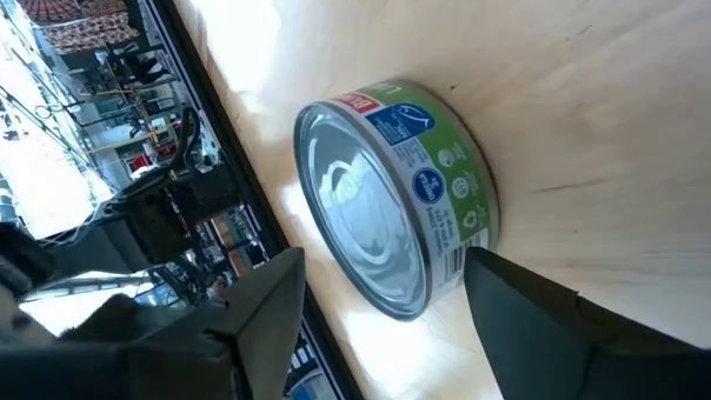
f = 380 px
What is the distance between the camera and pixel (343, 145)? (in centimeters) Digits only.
12.5
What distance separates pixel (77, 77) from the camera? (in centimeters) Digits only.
237.7
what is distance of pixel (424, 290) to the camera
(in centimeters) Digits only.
11.7
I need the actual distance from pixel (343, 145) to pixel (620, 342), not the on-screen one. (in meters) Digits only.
0.089
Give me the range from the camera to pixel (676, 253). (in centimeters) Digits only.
8.3
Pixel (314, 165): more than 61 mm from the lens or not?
yep
